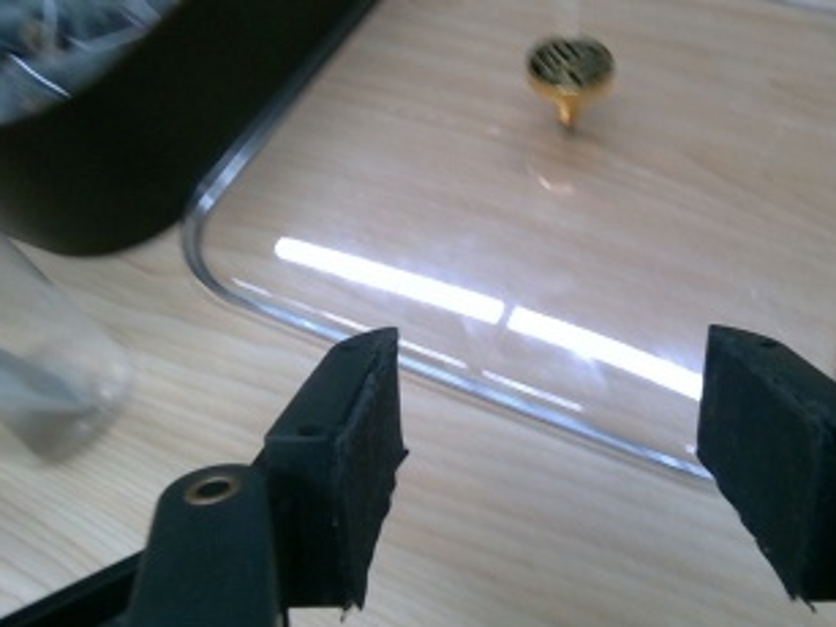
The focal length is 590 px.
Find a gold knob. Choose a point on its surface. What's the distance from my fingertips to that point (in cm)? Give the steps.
Where the fingertips would meet: at (546, 361), depth: about 11.2 cm
Gold knob: at (570, 61), depth: about 22.5 cm
Ahead = object depth - fingertip depth = 22.5 - 11.2 = 11.3 cm
Right of the fingertips: about 1.8 cm
Down from the fingertips: about -10.7 cm
Total distance = sqrt(ahead^2 + right^2 + down^2) = sqrt(11.3^2 + 1.8^2 + (-10.7)^2) = 15.7 cm
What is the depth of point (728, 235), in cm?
22.4
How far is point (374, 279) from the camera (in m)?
0.221
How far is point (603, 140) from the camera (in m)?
0.250
